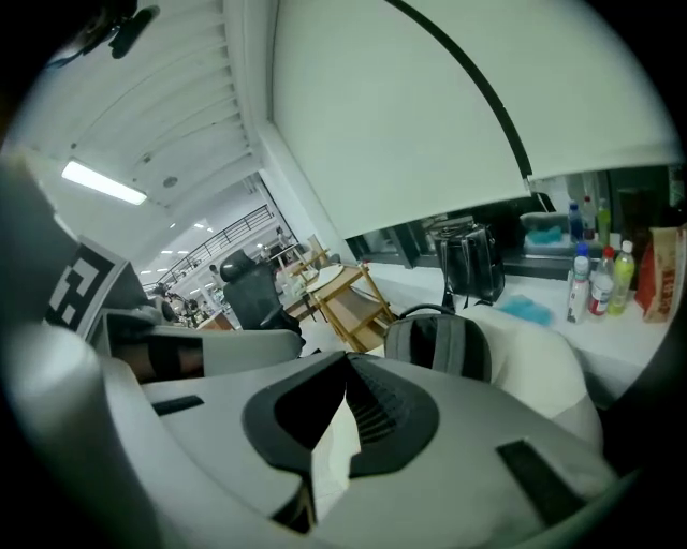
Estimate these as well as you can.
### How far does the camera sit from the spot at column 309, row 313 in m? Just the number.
2.34

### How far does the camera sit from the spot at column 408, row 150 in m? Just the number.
0.56

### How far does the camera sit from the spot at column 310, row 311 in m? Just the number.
2.22

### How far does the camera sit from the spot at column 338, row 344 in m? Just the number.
1.45

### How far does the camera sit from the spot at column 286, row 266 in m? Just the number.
3.27

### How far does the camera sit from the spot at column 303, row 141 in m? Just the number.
1.21

